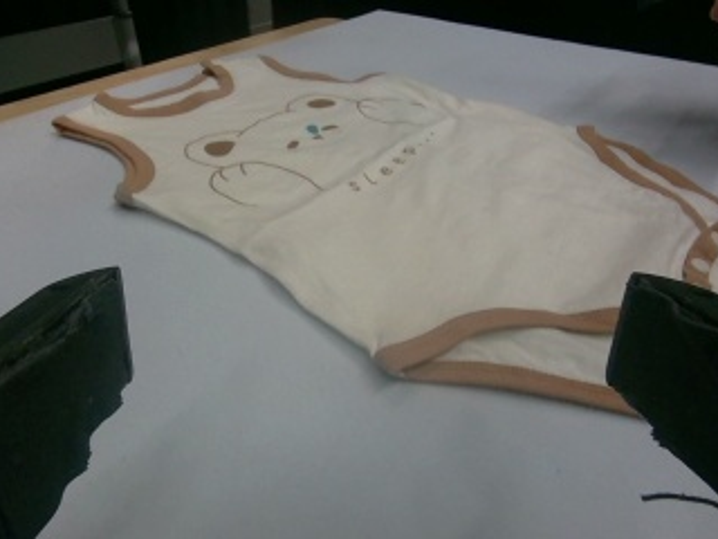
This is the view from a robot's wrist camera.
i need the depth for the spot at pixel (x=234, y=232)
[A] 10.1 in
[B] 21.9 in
[A] 10.1 in
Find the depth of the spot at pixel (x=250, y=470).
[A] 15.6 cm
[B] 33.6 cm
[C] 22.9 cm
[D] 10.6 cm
[A] 15.6 cm
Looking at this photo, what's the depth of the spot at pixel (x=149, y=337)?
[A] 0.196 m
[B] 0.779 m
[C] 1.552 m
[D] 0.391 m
[A] 0.196 m
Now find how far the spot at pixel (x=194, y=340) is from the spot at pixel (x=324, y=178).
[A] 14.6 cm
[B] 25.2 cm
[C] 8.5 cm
[A] 14.6 cm
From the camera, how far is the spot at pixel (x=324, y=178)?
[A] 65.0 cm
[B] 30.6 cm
[B] 30.6 cm
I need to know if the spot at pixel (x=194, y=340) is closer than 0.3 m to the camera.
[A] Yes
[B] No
[A] Yes
